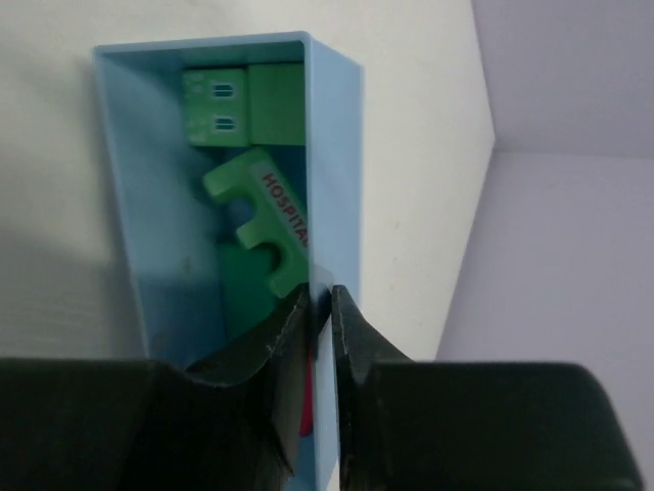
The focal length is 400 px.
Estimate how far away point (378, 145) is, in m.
0.336
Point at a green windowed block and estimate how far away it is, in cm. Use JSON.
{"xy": [217, 104], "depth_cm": 15.4}
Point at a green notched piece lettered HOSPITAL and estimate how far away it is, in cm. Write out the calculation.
Position in the image: (268, 220)
Opposite edges: (238, 239), (301, 200)
Size in the image = √((301 − 238)² + (239 − 200)²) = 74 px
Real size ≈ 3.0 cm
Distance from the camera = focal length × real size / size in the image = 400 × 3.0 / 74 = 16.2 cm
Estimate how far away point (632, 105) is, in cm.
54.2
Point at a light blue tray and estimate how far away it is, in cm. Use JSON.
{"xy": [337, 153], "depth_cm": 14.0}
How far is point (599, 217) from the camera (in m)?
0.616
